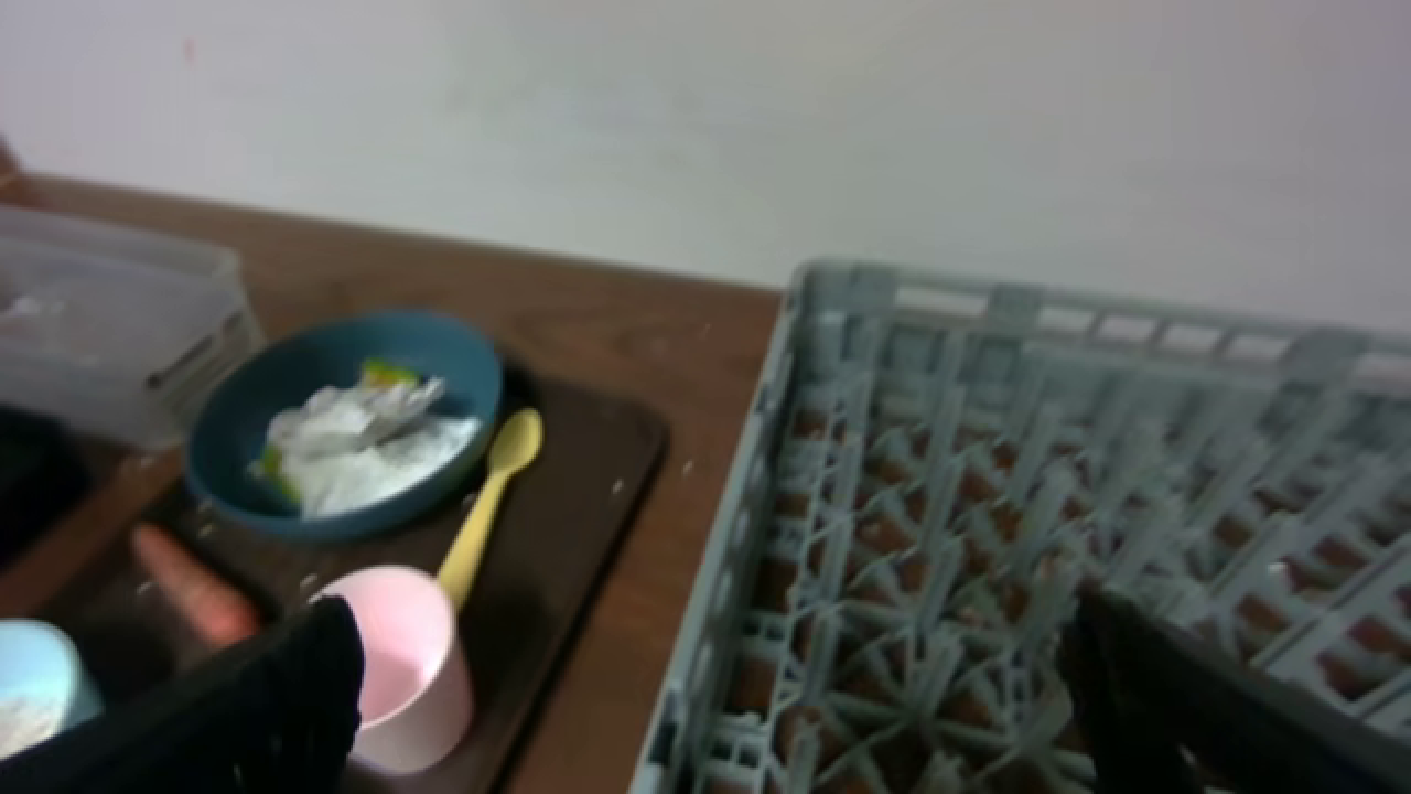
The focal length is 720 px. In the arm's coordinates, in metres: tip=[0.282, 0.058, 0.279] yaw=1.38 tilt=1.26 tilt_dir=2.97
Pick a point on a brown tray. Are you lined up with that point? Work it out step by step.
Brown tray: at (569, 503)
Going straight down, the gripper lands: below the picture
Offset right in the picture ≈ -0.099 m
Offset up in the picture ≈ 0.253 m
Picture right, in the arm's axes = (cos(yaw), sin(yaw)) = (cos(1.38), sin(1.38)) = (0.190, 0.982)
Picture up, in the arm's axes = (-sin(yaw), cos(yaw)) = (-0.982, 0.190)
Move = offset right · picture right + offset up · picture up = -0.099 · (0.190, 0.982) + 0.253 · (-0.982, 0.190) = (-0.267, -0.049) m
Target = tip + move = (0.282, 0.058) + (-0.267, -0.049) = (0.015, 0.009) m
Distance to move = √((-0.267)² + (-0.049)²) = 0.271 m
Lined up (within 0.02 m)? 0.271 ≥ 0.02, so no
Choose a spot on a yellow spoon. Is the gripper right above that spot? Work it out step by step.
Yellow spoon: at (516, 444)
Going straight down, the gripper lands: below the picture
Offset right in the picture ≈ -0.141 m
Offset up in the picture ≈ 0.299 m
Picture right, in the arm's axes = (cos(yaw), sin(yaw)) = (cos(1.38), sin(1.38)) = (0.190, 0.982)
Picture up, in the arm's axes = (-sin(yaw), cos(yaw)) = (-0.982, 0.190)
Move = offset right · picture right + offset up · picture up = -0.141 · (0.190, 0.982) + 0.299 · (-0.982, 0.190) = (-0.320, -0.082) m
Target = tip + move = (0.282, 0.058) + (-0.320, -0.082) = (-0.038, -0.024) m
Distance to move = √((-0.320)² + (-0.082)²) = 0.330 m
Lined up (within 0.02 m)? 0.330 ≥ 0.02, so no
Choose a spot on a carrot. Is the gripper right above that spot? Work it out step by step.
Carrot: at (208, 603)
Going straight down, the gripper lands: below the picture
Offset right in the picture ≈ -0.284 m
Offset up in the picture ≈ 0.164 m
Picture right, in the arm's axes = (cos(yaw), sin(yaw)) = (cos(1.38), sin(1.38)) = (0.190, 0.982)
Picture up, in the arm's axes = (-sin(yaw), cos(yaw)) = (-0.982, 0.190)
Move = offset right · picture right + offset up · picture up = -0.284 · (0.190, 0.982) + 0.164 · (-0.982, 0.190) = (-0.215, -0.248) m
Target = tip + move = (0.282, 0.058) + (-0.215, -0.248) = (0.067, -0.190) m
Distance to move = √((-0.215)² + (-0.248)²) = 0.328 m
Lined up (within 0.02 m)? 0.328 ≥ 0.02, so no
